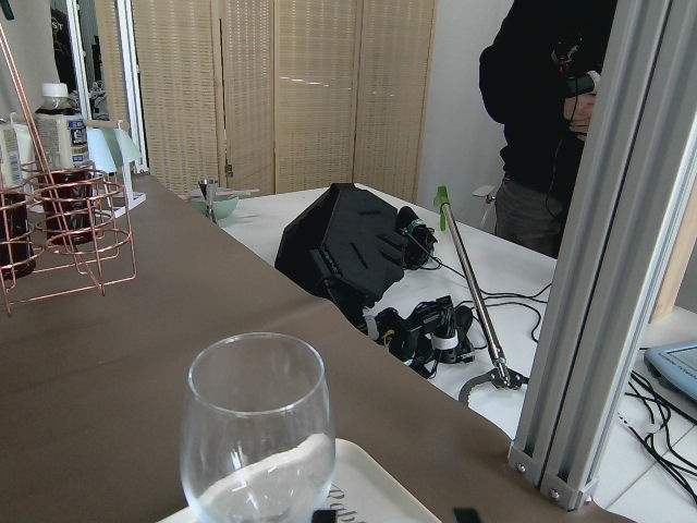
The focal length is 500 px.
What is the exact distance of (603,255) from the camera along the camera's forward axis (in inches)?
13.49

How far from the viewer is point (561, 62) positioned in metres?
1.094

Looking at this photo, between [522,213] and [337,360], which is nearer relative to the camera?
[337,360]

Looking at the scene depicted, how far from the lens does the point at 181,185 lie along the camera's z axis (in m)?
1.802

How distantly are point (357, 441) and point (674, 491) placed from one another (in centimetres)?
37.7

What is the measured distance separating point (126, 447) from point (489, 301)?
69.1 centimetres

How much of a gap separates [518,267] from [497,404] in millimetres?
505

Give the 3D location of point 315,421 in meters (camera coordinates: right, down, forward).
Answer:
(-0.016, 0.074, 0.231)

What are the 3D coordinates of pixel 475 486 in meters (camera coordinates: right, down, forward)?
(0.105, 0.190, 0.423)

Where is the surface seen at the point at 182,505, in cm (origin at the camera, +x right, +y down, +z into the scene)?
(-13.1, 19.2, 39.5)

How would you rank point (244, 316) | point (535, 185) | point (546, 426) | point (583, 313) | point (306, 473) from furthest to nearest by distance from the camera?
1. point (535, 185)
2. point (244, 316)
3. point (546, 426)
4. point (583, 313)
5. point (306, 473)

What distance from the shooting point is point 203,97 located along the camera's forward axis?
1720 mm

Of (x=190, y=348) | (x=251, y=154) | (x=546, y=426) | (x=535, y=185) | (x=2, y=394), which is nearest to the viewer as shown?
(x=546, y=426)

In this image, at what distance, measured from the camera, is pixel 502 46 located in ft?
4.020

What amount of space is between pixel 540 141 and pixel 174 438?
41.94 inches

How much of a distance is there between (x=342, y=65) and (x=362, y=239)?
1.560 meters

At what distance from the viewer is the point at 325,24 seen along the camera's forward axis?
2.069m

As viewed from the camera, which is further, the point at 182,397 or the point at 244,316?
the point at 244,316

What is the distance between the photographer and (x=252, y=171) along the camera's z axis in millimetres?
2014

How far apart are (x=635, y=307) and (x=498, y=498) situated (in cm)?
19.6

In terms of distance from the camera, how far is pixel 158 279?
0.750 metres

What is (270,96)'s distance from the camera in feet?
6.746
